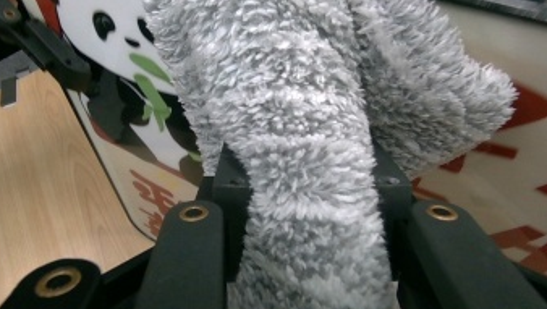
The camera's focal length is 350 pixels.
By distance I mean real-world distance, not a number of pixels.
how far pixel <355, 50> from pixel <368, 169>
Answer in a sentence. Pixel <355, 50> and pixel <368, 169> are 1.1 in apart.
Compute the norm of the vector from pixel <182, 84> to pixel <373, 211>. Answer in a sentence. Taking depth into account, pixel <182, 84> and pixel <373, 211> are 2.3 in apart.
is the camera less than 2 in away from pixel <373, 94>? no
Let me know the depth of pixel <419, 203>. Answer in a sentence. The camera sees pixel <419, 203> at a depth of 3.0 in.
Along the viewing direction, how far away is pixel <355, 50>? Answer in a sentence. Pixel <355, 50> has a depth from the camera of 3.2 in.
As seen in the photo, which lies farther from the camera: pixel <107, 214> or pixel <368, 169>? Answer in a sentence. Of pixel <107, 214> and pixel <368, 169>, the one with the larger depth is pixel <107, 214>.
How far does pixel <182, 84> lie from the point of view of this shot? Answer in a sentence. The camera is separated from pixel <182, 84> by 3.7 in.
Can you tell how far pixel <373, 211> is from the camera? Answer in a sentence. Pixel <373, 211> sits 3.0 in from the camera.
